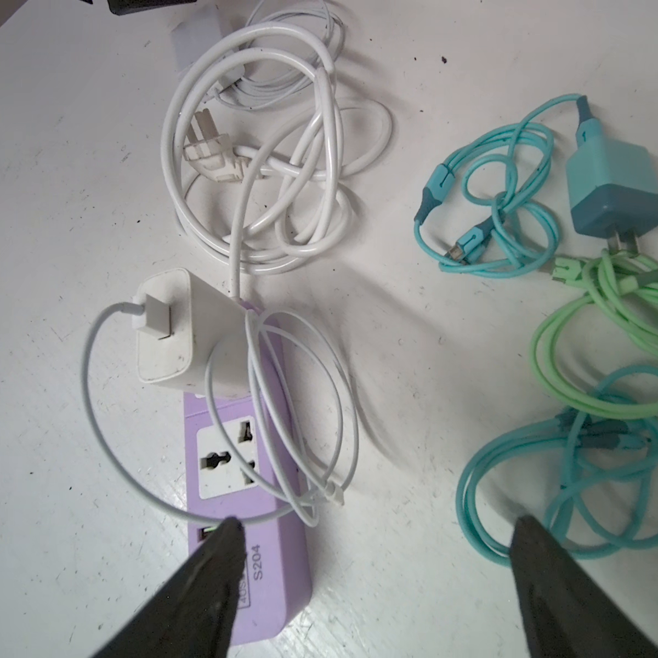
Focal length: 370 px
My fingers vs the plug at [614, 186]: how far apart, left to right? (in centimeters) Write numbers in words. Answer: Right twelve centimetres
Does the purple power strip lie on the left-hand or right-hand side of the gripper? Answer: Left
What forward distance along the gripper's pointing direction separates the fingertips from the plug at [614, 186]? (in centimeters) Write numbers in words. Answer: Fourteen centimetres
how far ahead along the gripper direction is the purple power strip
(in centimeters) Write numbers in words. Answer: Four centimetres
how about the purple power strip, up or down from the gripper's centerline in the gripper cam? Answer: Down
